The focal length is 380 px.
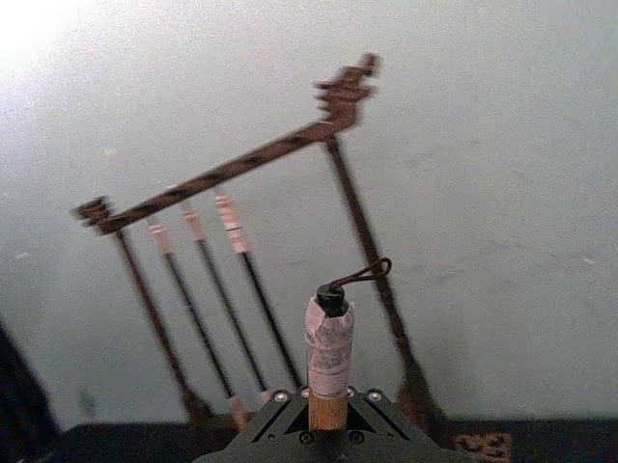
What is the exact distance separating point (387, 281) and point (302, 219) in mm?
168

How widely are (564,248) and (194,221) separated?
32.7 centimetres

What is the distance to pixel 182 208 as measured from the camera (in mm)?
512

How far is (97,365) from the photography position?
725 mm

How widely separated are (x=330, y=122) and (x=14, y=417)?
0.966 metres

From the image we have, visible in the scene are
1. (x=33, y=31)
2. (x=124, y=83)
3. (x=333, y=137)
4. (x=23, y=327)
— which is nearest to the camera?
(x=333, y=137)

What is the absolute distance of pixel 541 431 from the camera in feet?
1.200

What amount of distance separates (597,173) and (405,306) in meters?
0.212

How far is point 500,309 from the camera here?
0.371 m

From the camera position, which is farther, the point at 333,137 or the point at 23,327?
the point at 23,327

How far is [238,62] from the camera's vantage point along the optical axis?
0.412 meters

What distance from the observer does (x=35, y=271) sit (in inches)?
28.22

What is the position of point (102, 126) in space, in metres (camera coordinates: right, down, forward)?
(-0.286, -0.147, 0.529)

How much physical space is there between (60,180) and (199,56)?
1.128 feet

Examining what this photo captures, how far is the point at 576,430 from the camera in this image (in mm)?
353

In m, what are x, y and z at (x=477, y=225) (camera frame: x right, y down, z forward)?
(0.161, -0.006, 0.357)

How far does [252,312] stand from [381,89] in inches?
12.64

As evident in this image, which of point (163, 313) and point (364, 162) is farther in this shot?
point (163, 313)

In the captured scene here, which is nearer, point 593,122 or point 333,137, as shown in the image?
point 333,137

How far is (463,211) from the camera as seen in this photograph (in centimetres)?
35.8

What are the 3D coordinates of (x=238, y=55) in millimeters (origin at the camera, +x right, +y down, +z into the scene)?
(-75, -191, 410)

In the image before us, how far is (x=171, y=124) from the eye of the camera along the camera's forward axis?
0.476 metres

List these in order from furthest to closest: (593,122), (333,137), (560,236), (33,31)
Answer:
(33,31) → (560,236) → (593,122) → (333,137)
